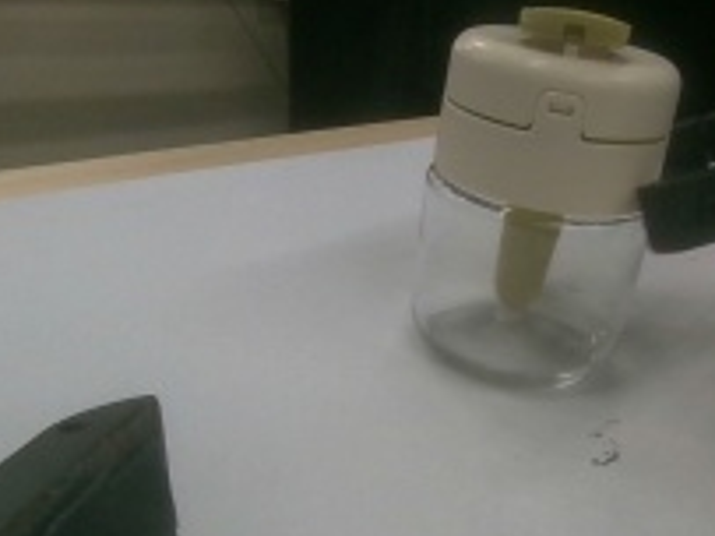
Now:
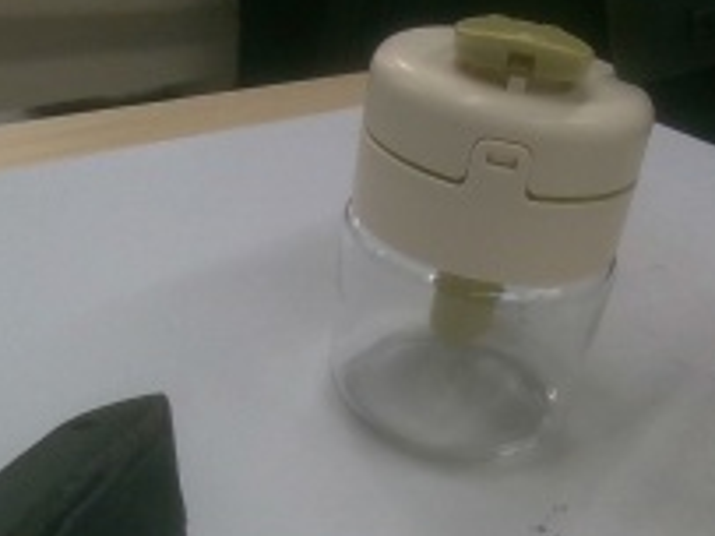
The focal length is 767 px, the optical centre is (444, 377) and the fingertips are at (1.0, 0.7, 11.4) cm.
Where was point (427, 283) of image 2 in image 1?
[499, 219]
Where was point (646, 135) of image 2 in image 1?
[674, 98]
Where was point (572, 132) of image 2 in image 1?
[616, 86]
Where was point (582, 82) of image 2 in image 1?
[622, 53]
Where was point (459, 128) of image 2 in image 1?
[526, 84]
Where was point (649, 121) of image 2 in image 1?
[676, 88]
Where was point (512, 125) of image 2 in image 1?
[568, 80]
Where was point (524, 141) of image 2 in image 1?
[578, 92]
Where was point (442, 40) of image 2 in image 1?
[507, 31]
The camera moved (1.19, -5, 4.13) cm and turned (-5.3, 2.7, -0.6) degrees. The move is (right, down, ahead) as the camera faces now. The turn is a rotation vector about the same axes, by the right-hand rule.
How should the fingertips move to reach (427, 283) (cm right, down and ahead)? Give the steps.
In image 1: (499, 219)
Lens distortion: small
Corrected for the turn = (499, 219) rotated by (5.3, -2.7, 0.6) degrees = (466, 144)
Parallax in y = 144 − 283 = -139 px
Pixels from centre = 144 − 377 = -233 px
Depth = (focal length × move down − pixels from centre × move ahead) ÷ parallax = (767 × (-5) − (-233) × 4.13) ÷ (-139) = (-3835 − (-962.29)) ÷ (-139) = -2872.71 ÷ (-139) = 20.7 cm
Right of the camera = (x − centre x) × depth ÷ focal length = (427 − 444) × 20.7 ÷ 767 = -0.5 cm
Down from the camera = (y − centre y) × depth ÷ focal length = (283 − 377) × 20.7 ÷ 767 = -2.5 cm
From the fingertips = (right, down, depth) − fingertips = (-0.5, -2.5, 20.7) − (1.0, 0.7, 11.4) = (-1.5, -3.2, 9.3) cm
If I closed now, would that point be between the fingertips? no
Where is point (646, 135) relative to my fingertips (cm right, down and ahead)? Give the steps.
In image 1: (674, 98)
Lens distortion: small
Corrected for the turn = (674, 98) rotated by (5.3, -2.7, 0.6) degrees = (647, 21)
Parallax in y = 21 − 135 = -114 px
Pixels from centre = 21 − 377 = -356 px
Depth = (focal length × move down − pixels from centre × move ahead) ÷ parallax = (767 × (-5) − (-356) × 4.13) ÷ (-114) = (-3835 − (-1470.28)) ÷ (-114) = -2364.72 ÷ (-114) = 20.7 cm
Right of the camera = (x − centre x) × depth ÷ focal length = (646 − 444) × 20.7 ÷ 767 = 5.5 cm
Down from the camera = (y − centre y) × depth ÷ focal length = (135 − 377) × 20.7 ÷ 767 = -6.5 cm
From the fingertips = (right, down, depth) − fingertips = (5.5, -6.5, 20.7) − (1.0, 0.7, 11.4) = (4.5, -7.2, 9.3) cm
If I closed now, would that point be between the fingertips? no
